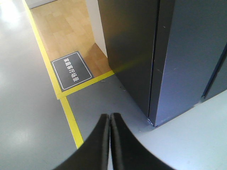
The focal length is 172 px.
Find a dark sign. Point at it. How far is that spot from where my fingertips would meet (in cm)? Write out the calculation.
Where the fingertips would meet: pixel (110, 124), depth: about 12.0 cm
Dark sign: pixel (71, 71), depth: about 150.7 cm
Ahead = object depth - fingertip depth = 150.7 - 12.0 = 138.7 cm
Right of the fingertips: about -33.9 cm
Down from the fingertips: about -12.2 cm
Straight-line distance = sqrt(ahead^2 + right^2 + down^2) = sqrt(138.7^2 + (-33.9)^2 + (-12.2)^2) = 143.3 cm
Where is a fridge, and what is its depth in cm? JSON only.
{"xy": [184, 60], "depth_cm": 71.4}
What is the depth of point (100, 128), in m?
0.089
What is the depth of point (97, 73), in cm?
144.9
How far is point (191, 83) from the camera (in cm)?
88.8
